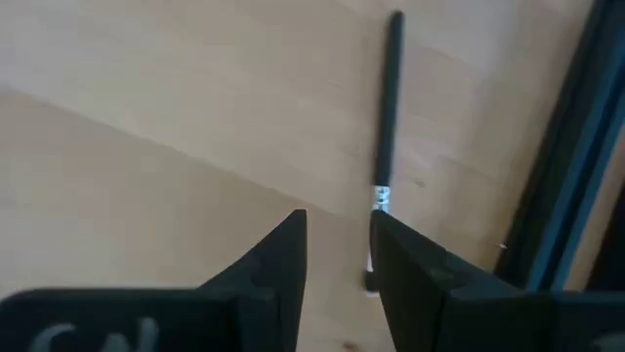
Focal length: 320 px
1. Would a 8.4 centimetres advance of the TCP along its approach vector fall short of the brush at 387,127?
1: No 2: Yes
1
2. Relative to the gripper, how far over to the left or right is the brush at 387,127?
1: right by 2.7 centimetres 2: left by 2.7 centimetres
1
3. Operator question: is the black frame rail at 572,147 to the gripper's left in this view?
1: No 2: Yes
1
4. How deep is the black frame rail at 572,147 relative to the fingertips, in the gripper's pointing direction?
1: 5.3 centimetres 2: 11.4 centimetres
1
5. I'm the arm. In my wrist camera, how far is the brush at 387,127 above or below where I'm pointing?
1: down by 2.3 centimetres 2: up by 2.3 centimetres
2
